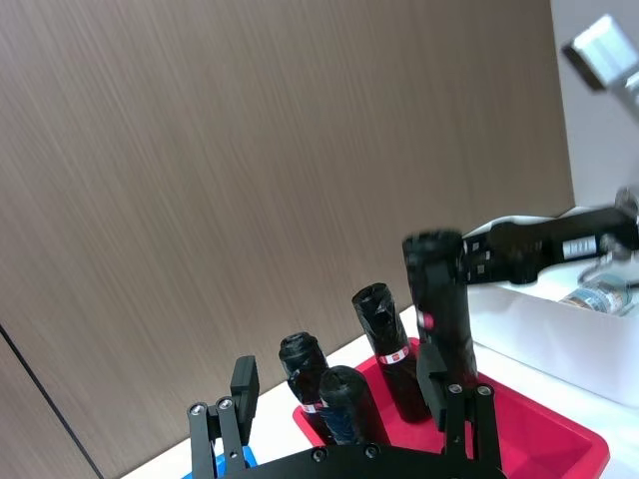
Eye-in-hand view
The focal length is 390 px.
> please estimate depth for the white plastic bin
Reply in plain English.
Maybe 381 mm.
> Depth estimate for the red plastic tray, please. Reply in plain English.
Somewhere near 348 mm.
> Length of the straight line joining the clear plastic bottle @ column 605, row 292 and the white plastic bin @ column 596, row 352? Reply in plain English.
The distance is about 139 mm.
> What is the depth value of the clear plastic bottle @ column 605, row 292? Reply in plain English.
Approximately 483 mm.
